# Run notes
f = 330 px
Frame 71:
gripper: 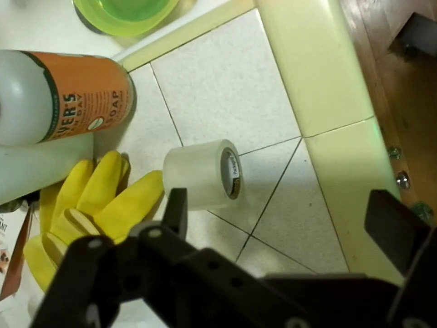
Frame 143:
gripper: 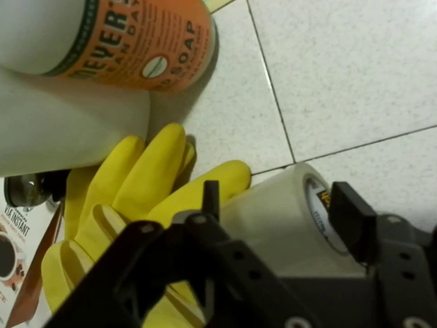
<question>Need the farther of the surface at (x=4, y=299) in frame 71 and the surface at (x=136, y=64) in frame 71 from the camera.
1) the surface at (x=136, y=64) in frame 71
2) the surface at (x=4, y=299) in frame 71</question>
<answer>2</answer>
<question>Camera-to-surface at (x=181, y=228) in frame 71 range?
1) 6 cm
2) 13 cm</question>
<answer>2</answer>
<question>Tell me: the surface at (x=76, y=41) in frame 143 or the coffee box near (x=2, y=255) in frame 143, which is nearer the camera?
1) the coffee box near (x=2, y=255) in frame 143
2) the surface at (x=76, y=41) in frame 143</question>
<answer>2</answer>
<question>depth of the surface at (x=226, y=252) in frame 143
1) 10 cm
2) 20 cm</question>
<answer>1</answer>
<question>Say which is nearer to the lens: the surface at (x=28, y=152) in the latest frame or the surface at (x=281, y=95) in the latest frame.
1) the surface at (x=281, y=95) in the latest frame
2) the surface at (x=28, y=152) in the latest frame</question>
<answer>2</answer>
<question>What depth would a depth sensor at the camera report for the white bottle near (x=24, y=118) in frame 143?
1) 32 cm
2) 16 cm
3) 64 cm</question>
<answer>2</answer>
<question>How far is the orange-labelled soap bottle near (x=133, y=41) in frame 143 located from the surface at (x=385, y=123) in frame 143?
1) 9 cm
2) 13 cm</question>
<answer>2</answer>
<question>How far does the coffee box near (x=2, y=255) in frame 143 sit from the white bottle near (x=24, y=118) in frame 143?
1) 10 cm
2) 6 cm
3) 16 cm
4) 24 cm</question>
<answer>4</answer>
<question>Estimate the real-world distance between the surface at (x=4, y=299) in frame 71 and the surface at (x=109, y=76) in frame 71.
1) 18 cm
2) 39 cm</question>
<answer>2</answer>
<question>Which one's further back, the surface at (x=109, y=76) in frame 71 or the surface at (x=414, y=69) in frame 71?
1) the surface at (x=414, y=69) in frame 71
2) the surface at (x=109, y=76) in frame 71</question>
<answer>1</answer>
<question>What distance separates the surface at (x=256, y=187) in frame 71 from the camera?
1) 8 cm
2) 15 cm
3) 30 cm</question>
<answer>3</answer>
